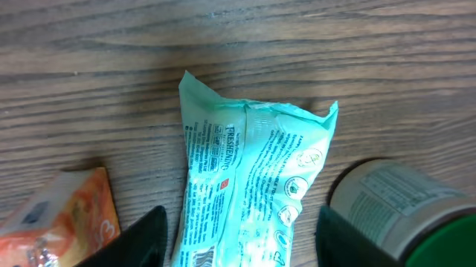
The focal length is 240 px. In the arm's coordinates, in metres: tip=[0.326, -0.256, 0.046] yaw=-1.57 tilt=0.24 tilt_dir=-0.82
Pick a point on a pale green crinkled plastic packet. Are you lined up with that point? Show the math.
Pale green crinkled plastic packet: pixel (256, 141)
Where the gripper would land: (227, 185)
Error right in the picture ~ 0.014 m
Error up in the picture ~ 0.024 m
Picture right, in the arm's axes = (cos(yaw), sin(yaw)) = (cos(-1.57), sin(-1.57)) = (0.001, -1.000)
Picture up, in the arm's axes = (-sin(yaw), cos(yaw)) = (1.000, 0.001)
Move = error right * picture right + error up * picture up = 0.014 * (0.001, -1.000) + 0.024 * (1.000, 0.001) = (0.024, -0.014) m
New position = tip + move = (0.326, -0.256) + (0.024, -0.014) = (0.350, -0.270) m
Distance to move = sqrt(0.024**2 + (-0.014)**2) = 0.028 m
Lined up (within 0.02 m)? 0.028 >= 0.02, so no
